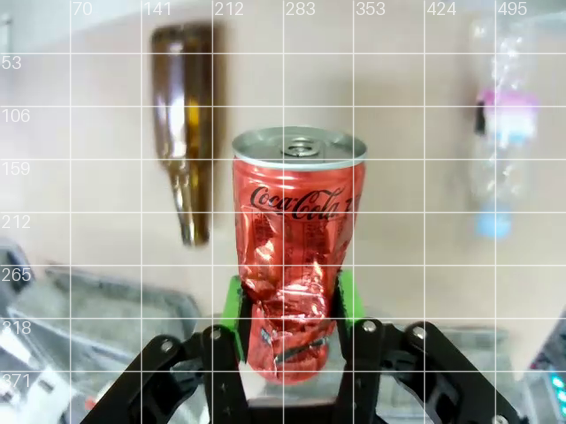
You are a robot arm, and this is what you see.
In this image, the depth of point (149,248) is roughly 0.350 m.
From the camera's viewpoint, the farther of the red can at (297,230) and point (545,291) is point (545,291).
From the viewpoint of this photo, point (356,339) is 0.099 m away.
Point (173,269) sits 0.356 m from the camera.
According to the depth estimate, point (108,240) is 0.360 m from the camera.
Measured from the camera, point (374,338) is 0.098 m away.
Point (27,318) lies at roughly 0.318 m from the camera.
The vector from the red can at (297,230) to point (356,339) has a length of 0.043 m.
